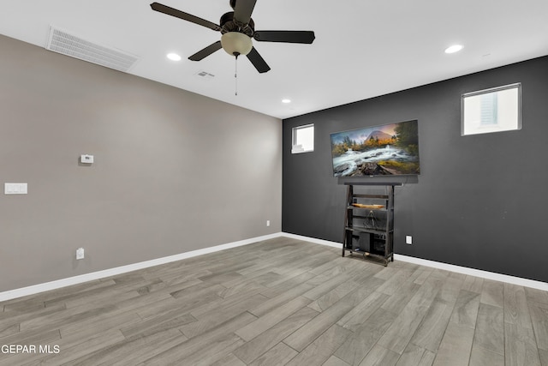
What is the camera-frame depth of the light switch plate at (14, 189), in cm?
265.4
